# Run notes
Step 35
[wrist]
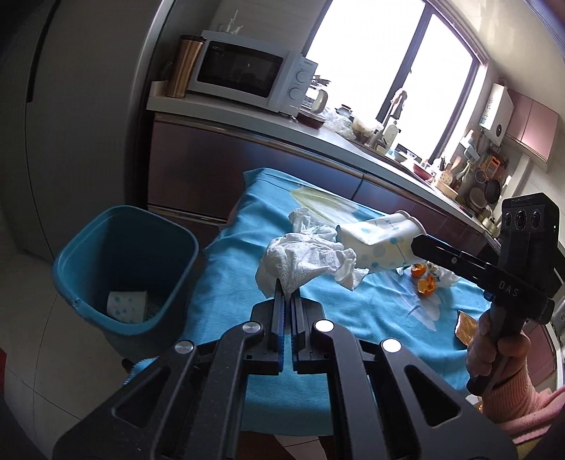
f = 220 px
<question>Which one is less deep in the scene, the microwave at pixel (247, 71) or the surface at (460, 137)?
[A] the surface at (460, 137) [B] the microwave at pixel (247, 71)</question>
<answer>[B]</answer>
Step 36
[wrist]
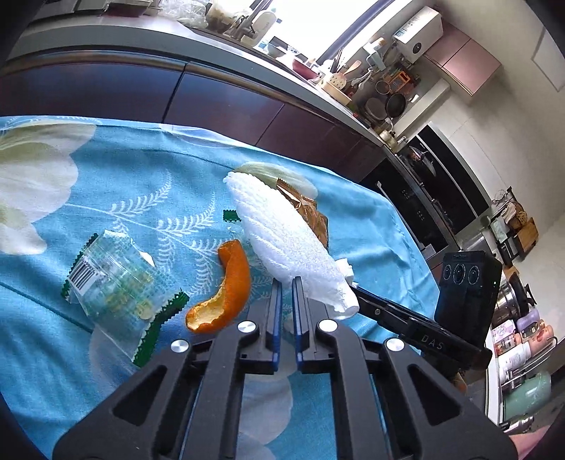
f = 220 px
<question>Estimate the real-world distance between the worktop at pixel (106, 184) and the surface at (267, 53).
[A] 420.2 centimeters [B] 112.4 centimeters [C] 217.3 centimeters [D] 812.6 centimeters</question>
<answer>[B]</answer>
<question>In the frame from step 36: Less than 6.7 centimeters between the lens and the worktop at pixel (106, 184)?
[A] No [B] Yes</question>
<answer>[A]</answer>
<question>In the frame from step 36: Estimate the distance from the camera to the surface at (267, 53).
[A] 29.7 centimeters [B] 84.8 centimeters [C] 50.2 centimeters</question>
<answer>[B]</answer>
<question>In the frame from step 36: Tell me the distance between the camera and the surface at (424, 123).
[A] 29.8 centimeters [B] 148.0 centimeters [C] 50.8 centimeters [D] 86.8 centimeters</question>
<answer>[B]</answer>
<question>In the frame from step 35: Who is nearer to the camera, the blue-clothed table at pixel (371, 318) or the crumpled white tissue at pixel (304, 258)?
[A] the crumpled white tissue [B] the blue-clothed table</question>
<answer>[A]</answer>
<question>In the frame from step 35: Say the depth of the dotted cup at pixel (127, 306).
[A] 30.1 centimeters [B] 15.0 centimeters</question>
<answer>[A]</answer>
